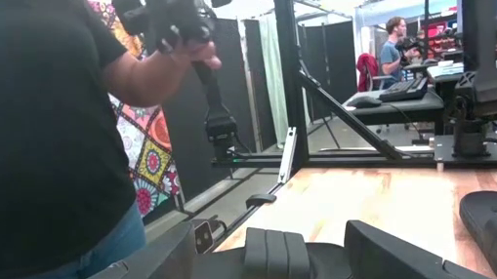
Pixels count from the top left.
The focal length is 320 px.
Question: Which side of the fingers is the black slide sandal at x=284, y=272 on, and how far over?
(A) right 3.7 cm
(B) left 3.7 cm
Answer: A

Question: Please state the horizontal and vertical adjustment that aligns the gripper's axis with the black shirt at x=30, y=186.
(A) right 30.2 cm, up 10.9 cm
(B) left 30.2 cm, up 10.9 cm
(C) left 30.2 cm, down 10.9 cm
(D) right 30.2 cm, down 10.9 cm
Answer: C

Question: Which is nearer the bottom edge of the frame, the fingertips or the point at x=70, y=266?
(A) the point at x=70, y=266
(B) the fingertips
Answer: A

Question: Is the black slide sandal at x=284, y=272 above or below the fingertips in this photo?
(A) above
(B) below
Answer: B

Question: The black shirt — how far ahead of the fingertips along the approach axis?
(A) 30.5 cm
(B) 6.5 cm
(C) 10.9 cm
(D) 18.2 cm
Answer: A

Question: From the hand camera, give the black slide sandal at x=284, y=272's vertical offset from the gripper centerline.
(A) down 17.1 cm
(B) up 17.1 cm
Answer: A

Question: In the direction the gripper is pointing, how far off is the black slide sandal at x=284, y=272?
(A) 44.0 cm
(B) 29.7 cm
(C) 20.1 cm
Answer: C

